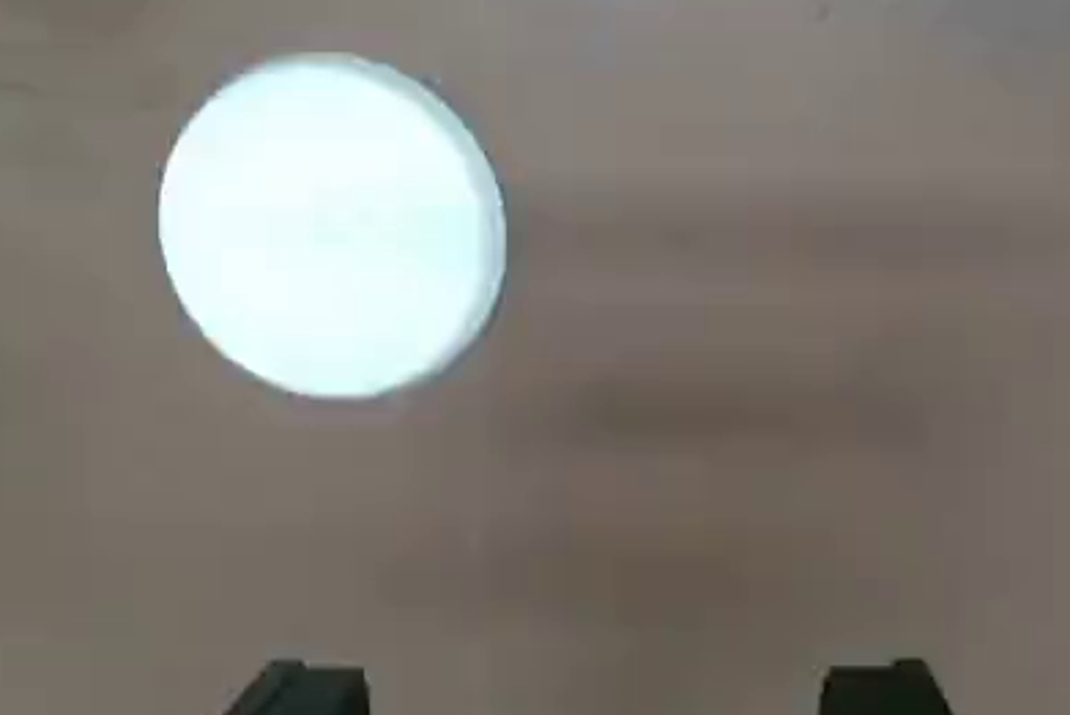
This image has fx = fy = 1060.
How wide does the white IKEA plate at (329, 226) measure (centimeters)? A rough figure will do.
Something like 18 cm.
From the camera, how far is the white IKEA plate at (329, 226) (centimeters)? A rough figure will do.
Looks like 54 cm.
